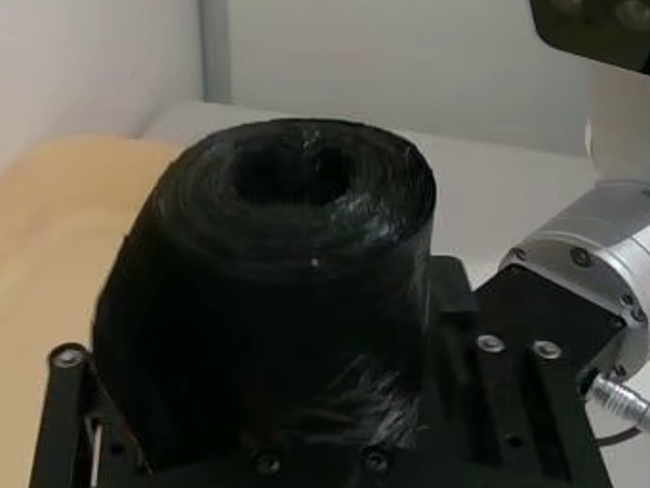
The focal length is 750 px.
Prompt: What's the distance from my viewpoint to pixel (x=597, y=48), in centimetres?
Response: 18.8cm.

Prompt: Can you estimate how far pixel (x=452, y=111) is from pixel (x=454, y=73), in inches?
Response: 2.0in.

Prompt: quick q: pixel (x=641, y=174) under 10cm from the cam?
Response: No.

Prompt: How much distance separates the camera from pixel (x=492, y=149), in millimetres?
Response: 924mm.

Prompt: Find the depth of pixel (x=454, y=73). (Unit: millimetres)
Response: 934mm.

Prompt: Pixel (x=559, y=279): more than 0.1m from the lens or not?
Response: Yes.

